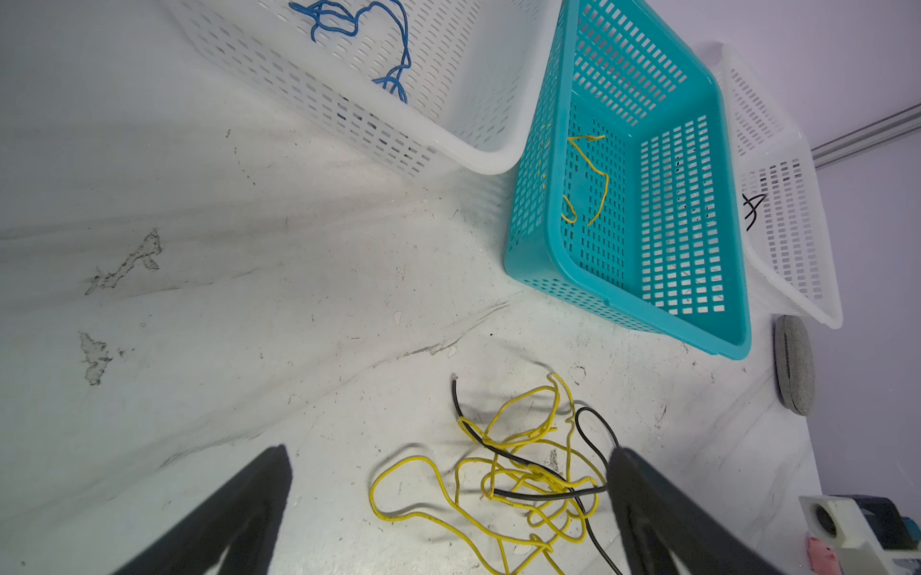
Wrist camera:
Question: What left-right and up-down translation of the end effector aligns it with the white basket at (478, 42), leaving depth alone?
A) 3.4 centimeters left; 14.9 centimeters down
B) 3.4 centimeters right; 14.9 centimeters up
C) 3.4 centimeters left; 14.9 centimeters up
D) 3.4 centimeters right; 14.9 centimeters down
Answer: B

Question: How far must I translate sideways so my jaws align with the teal basket at (650, 268)?
A) 24.9 centimeters left
B) 24.9 centimeters right
Answer: B

Question: How much further along its pointing direction must the tool tip go to reach the level of the white basket at (478, 42)?
A) 7.9 centimeters
B) 3.7 centimeters
C) 37.2 centimeters
D) 17.2 centimeters
Answer: C

Question: What's the distance to the teal basket at (650, 268) from the camera position?
A) 40.0 centimeters
B) 18.5 centimeters
Answer: A

